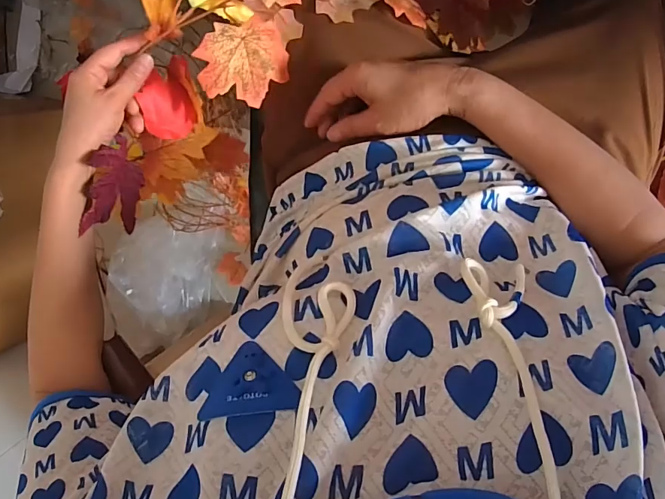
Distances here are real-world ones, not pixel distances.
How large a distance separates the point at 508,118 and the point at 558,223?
8.6 centimetres

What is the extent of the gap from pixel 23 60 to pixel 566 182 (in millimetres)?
1473

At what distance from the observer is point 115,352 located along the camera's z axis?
0.381 m

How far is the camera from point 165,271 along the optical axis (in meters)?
1.040

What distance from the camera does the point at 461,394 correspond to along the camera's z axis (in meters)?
0.209

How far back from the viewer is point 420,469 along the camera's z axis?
0.191 metres

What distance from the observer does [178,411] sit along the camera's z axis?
0.783 ft

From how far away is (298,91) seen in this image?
1.484 feet

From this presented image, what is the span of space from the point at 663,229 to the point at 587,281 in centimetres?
12.7

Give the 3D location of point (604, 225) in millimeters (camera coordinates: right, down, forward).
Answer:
(201, -17, 300)

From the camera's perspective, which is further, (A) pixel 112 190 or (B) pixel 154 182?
(B) pixel 154 182

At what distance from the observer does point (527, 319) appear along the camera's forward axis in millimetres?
227

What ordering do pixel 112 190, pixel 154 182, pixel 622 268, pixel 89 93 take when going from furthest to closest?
pixel 154 182, pixel 112 190, pixel 89 93, pixel 622 268

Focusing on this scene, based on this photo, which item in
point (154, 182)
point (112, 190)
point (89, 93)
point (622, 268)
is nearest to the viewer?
point (622, 268)

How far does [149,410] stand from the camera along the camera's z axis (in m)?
0.236

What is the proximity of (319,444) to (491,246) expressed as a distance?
0.163 m

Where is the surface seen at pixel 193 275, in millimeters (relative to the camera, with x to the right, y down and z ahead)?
(-330, 62, 1077)

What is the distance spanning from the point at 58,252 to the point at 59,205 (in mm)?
40

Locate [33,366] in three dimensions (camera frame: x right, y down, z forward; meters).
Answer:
(-0.257, 0.104, 0.333)

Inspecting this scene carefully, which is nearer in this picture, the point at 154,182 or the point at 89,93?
the point at 89,93

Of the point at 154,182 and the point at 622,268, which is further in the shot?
the point at 154,182

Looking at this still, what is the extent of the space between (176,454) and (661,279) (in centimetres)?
31.7

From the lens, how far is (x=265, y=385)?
22.8 cm
